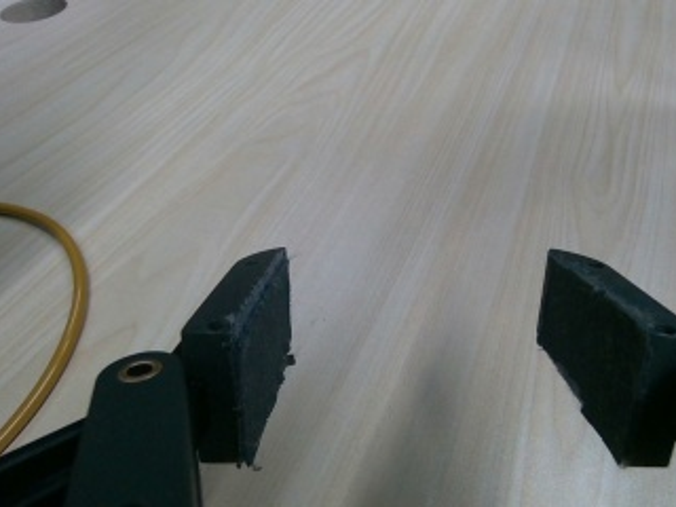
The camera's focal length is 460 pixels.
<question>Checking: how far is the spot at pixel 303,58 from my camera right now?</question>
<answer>31.7 cm</answer>
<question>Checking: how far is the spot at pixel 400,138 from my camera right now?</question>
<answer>25.6 cm</answer>
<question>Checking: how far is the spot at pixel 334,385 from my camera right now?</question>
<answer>16.6 cm</answer>
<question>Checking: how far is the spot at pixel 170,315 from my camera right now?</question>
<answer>19.0 cm</answer>
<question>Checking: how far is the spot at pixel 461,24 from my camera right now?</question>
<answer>34.3 cm</answer>
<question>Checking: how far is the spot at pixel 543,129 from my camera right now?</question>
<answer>25.5 cm</answer>
